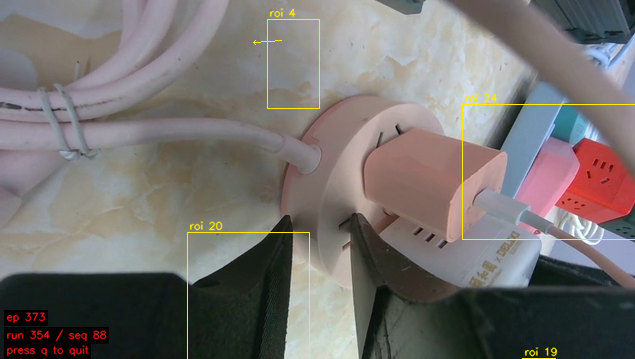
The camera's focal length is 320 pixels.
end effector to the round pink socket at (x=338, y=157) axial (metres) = 0.013
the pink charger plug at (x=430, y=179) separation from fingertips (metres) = 0.053
